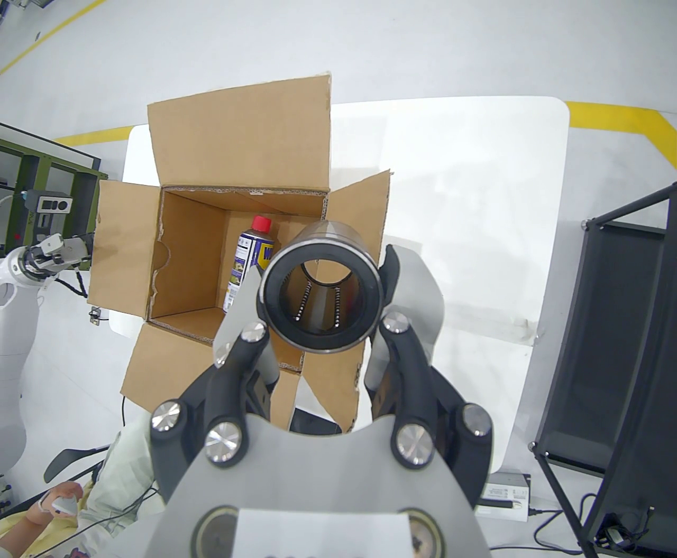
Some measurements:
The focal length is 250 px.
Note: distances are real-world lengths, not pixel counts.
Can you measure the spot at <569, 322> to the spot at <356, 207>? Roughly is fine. 1041 mm
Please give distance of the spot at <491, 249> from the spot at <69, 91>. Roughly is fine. 3463 mm
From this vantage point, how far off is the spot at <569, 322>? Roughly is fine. 823 mm
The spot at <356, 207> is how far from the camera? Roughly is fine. 241 mm
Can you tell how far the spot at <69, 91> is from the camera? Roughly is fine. 2046 mm
